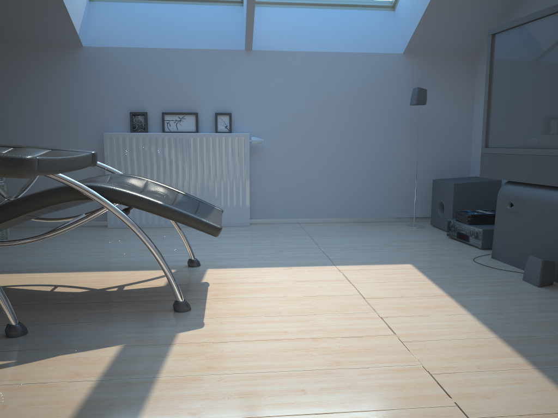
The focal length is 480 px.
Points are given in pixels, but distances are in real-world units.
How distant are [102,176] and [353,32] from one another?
2.71m

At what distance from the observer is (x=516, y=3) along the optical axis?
3730mm

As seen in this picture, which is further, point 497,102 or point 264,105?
point 264,105

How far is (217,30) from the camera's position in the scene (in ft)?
13.7

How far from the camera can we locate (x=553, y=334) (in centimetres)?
184

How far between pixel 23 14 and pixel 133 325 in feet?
9.46

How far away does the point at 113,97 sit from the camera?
13.3ft

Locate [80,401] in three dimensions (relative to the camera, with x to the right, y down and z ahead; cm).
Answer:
(-56, 54, 135)

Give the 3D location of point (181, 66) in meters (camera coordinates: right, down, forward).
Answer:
(-0.82, -1.21, 4.07)

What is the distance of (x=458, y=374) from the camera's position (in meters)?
1.52

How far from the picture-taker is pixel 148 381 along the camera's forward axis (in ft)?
4.83

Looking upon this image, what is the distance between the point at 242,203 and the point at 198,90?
3.38 feet

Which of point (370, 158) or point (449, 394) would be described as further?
point (370, 158)

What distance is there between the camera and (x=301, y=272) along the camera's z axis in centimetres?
270

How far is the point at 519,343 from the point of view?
1.76 meters

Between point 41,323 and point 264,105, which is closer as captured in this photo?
point 41,323

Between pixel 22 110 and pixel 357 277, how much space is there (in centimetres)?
313

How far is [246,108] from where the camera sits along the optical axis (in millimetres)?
4178

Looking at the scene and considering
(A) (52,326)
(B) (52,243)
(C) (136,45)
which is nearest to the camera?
(A) (52,326)

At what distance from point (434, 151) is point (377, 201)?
69cm

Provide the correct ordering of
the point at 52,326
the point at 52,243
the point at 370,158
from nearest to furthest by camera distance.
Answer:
the point at 52,326 < the point at 52,243 < the point at 370,158

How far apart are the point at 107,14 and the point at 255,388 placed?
375cm

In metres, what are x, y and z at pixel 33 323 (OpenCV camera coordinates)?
(-0.99, 0.46, 1.94)
